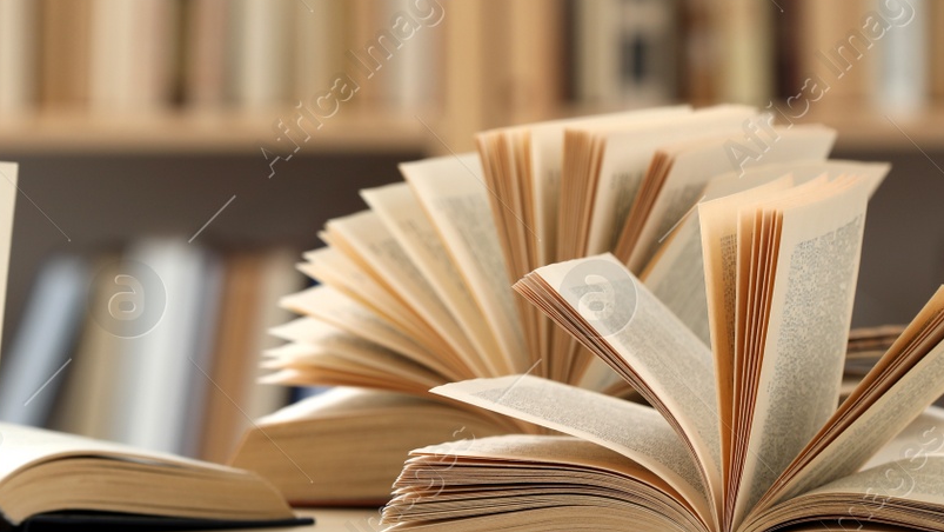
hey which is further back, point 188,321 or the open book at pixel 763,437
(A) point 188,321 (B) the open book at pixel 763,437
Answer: (A) point 188,321
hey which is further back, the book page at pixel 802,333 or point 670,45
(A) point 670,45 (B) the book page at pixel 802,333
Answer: (A) point 670,45
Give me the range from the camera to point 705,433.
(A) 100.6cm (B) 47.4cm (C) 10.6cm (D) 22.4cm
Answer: (A) 100.6cm
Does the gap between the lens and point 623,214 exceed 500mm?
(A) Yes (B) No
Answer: (A) Yes
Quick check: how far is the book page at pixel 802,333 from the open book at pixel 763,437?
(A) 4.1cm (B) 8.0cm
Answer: (A) 4.1cm
